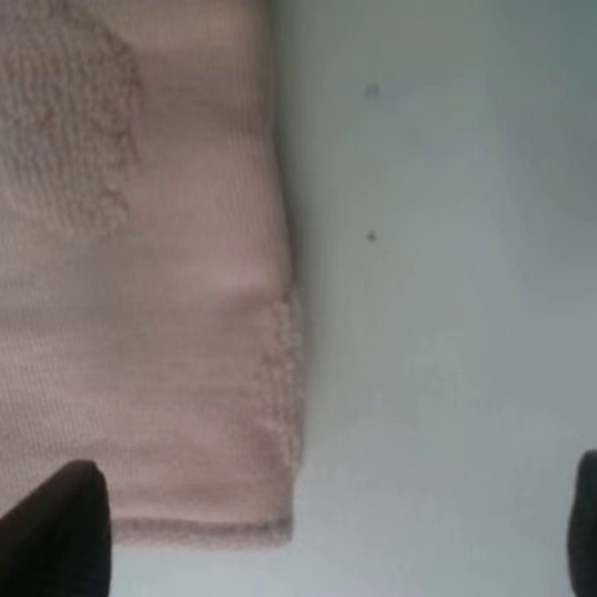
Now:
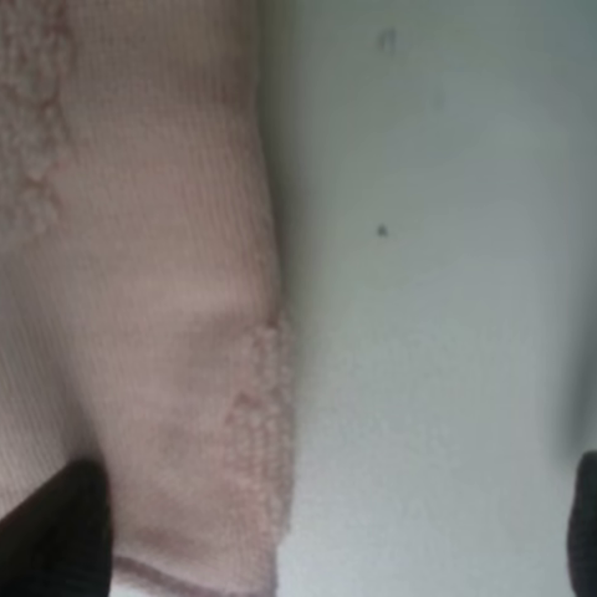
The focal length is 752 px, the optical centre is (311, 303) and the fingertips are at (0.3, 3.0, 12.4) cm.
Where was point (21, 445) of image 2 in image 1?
[86, 407]
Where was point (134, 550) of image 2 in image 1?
[171, 507]
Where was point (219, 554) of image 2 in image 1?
[255, 488]
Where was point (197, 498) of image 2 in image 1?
[233, 443]
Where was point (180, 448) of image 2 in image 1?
[217, 403]
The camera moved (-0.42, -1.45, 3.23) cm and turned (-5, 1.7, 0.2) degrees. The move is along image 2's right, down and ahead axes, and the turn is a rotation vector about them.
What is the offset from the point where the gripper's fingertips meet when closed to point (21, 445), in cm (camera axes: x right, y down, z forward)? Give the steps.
In image 1: (86, 407)
Lens distortion: small
Corrected for the turn = (86, 407) rotated by (5, -1.7, -0.2) degrees = (64, 342)
Disparity in y = 342 - 445 = -103 px
Pixels from centre = 342 - 303 = 39 px
Depth = (focal length · move down - pixels from centre · move ahead) / disparity = (752 · (-1.45) - 39 · 3.23) / (-103) = (-1090.4 - 125.97) / (-103) = -1216.37 / (-103) = 11.8 cm
Right of the camera = (x - centre x) · depth / focal length = (21 - 311) · 11.8 / 752 = -4.6 cm
Down from the camera = (y - centre y) · depth / focal length = (445 - 303) · 11.8 / 752 = 2.2 cm
From the fingertips = (right, down, depth) - fingertips = (-4.6, 2.2, 11.8) - (0.3, 3.0, 12.4) = (-4.9, -0.8, -0.6) cm
Is that point where the fingertips would close? maybe
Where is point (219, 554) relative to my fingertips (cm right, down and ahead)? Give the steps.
In image 1: (255, 488)
Lens distortion: small
Corrected for the turn = (255, 488) rotated by (5, -1.7, -0.2) degrees = (234, 420)
Disparity in y = 420 - 554 = -134 px
Pixels from centre = 420 - 303 = 117 px
Depth = (focal length · move down - pixels from centre · move ahead) / disparity = (752 · (-1.45) - 117 · 3.23) / (-134) = (-1090.4 - 377.91) / (-134) = -1468.31 / (-134) = 11.0 cm
Right of the camera = (x - centre x) · depth / focal length = (219 - 311) · 11.0 / 752 = -1.3 cm
Down from the camera = (y - centre y) · depth / focal length = (554 - 303) · 11.0 / 752 = 3.7 cm
From the fingertips = (right, down, depth) - fingertips = (-1.3, 3.7, 11.0) - (0.3, 3.0, 12.4) = (-1.6, 0.7, -1.4) cm
Is that point where the fingertips would close? yes
